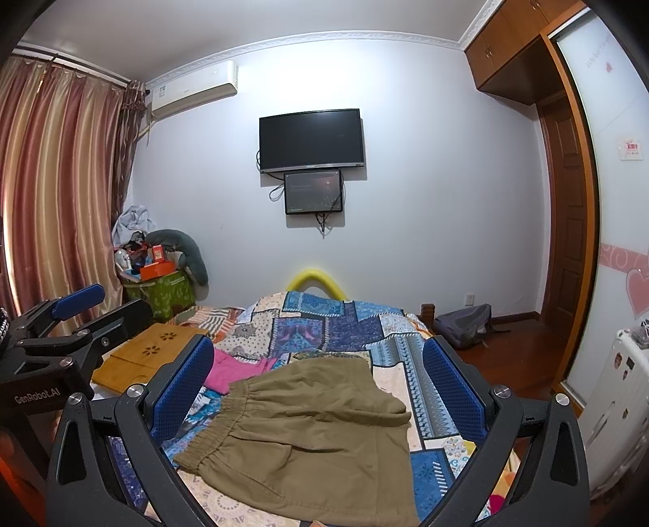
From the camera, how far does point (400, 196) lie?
5.389 feet

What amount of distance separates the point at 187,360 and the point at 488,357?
1857 mm

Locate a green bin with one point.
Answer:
(162, 298)

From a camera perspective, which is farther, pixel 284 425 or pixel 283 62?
pixel 283 62

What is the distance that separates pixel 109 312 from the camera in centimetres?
9.6

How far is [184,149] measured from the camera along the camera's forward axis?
5.597ft

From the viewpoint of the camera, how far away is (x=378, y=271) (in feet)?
5.813

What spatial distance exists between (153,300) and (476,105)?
2894mm

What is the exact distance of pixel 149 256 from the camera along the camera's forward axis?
157.2cm

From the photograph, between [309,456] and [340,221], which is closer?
[309,456]

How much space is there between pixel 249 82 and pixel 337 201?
1244 millimetres

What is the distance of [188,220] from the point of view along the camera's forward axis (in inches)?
71.37

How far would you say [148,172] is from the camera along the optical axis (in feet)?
5.784

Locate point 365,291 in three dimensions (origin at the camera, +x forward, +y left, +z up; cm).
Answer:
(181.1, -35.5, -16.8)

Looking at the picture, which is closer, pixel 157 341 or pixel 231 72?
pixel 157 341

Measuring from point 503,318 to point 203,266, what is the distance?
2577mm

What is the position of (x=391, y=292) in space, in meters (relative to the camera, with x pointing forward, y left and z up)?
(1.798, -0.549, -0.178)

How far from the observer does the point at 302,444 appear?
0.331 meters

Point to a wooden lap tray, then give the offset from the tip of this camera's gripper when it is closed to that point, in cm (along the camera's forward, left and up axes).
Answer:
[149, 352], offset (64.6, 65.0, -29.0)

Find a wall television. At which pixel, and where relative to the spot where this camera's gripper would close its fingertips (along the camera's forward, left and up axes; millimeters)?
[311,140], offset (1420, 41, 914)

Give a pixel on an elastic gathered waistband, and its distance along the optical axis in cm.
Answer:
(211, 429), 34.1 cm

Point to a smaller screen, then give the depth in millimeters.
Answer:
[313, 192], 1627 millimeters

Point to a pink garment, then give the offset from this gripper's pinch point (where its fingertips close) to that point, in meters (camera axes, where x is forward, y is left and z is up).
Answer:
(235, 371), offset (0.561, 0.250, -0.277)
